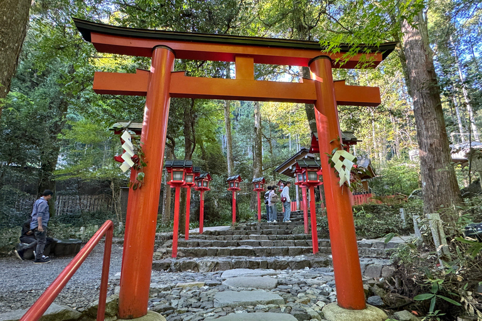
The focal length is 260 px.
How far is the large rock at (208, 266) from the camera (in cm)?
527.7
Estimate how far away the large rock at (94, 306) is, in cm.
253.7
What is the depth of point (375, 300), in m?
3.219
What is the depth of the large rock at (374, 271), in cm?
457.6
